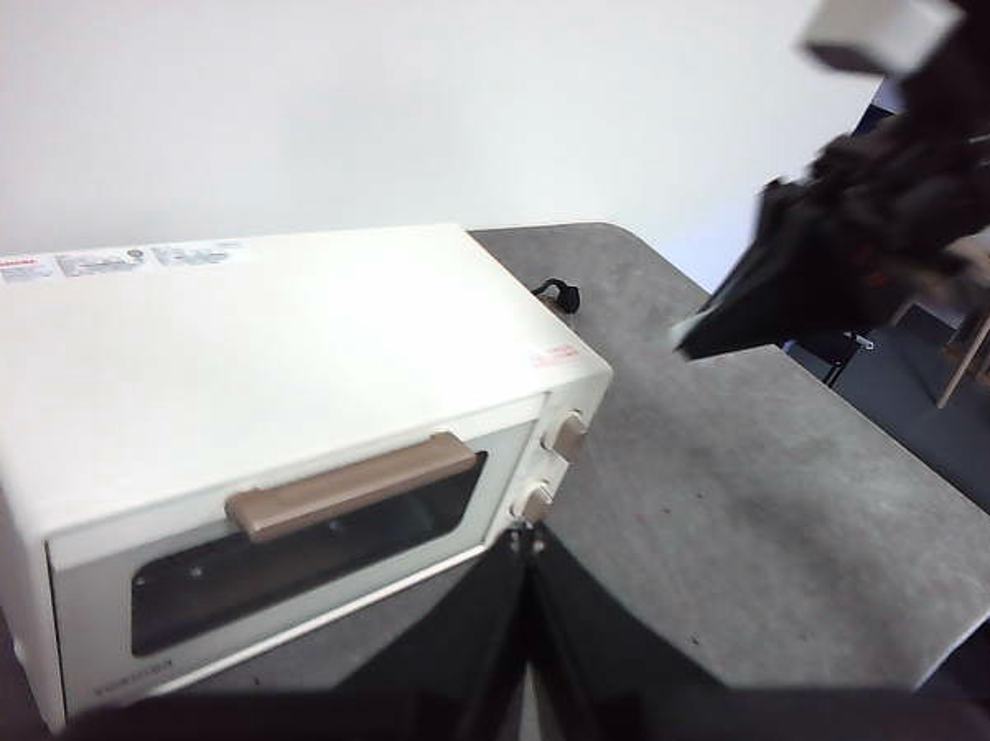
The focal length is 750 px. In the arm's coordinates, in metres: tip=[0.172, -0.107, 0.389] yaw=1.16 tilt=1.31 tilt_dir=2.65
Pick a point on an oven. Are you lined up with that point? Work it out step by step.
Oven: pixel (267, 361)
Going straight down, the gripper lands: below the image
Gap right in the image ≈ -0.099 m
Gap up in the image ≈ 0.261 m
Image right, in the arm's axes = (cos(yaw), sin(yaw)) = (cos(1.16), sin(1.16)) = (0.399, 0.917)
Image up, in the arm's axes = (-sin(yaw), cos(yaw)) = (-0.917, 0.399)
Move = gap right × image right + gap up × image up = -0.099 × (0.399, 0.917) + 0.261 × (-0.917, 0.399) = (-0.279, 0.013) m
Goal = tip + move = (0.172, -0.107) + (-0.279, 0.013) = (-0.107, -0.094) m
Length of the move = √((-0.279)² + 0.013²) = 0.279 m
Lined up (within 0.02 m)? 0.279 ≥ 0.02, so no
